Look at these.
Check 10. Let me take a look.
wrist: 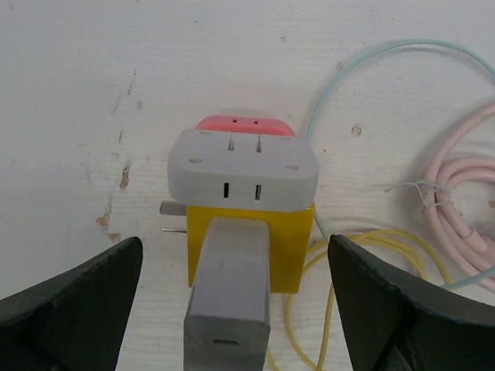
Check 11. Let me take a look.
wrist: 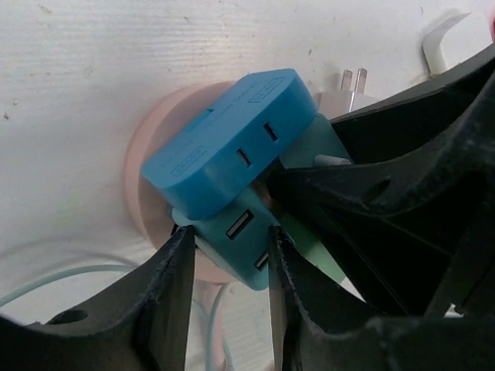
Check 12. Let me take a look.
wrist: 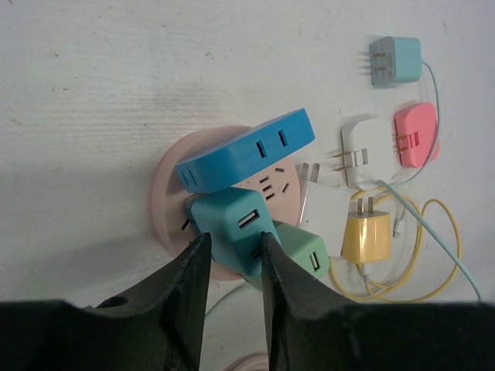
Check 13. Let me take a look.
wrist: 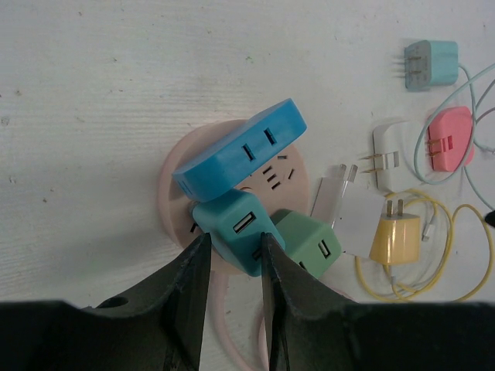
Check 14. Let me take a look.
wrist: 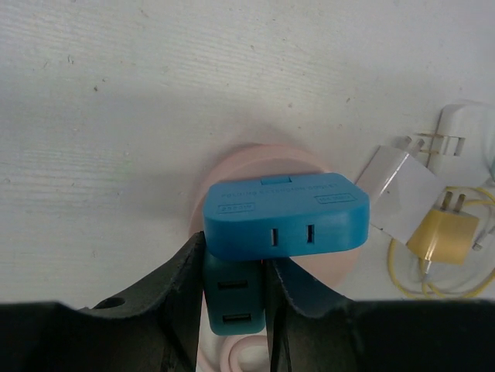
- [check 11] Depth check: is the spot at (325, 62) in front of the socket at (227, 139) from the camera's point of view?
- no
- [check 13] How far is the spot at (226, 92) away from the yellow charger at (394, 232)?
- 7.4 in
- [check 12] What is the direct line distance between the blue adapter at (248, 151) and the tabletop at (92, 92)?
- 4.1 in
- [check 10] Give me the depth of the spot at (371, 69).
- 9.5 in
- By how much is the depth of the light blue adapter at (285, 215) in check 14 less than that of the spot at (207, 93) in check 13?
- 3.8 in
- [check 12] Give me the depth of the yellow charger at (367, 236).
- 10.4 in
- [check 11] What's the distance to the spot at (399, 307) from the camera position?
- 4.8 in
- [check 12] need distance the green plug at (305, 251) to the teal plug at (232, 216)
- 2.0 in
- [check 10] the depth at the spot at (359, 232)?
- 9.3 in
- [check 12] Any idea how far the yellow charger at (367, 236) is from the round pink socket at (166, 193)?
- 7.1 in
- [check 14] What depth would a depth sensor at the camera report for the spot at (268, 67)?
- 7.5 in
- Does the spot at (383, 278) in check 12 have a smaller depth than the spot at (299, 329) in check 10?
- no
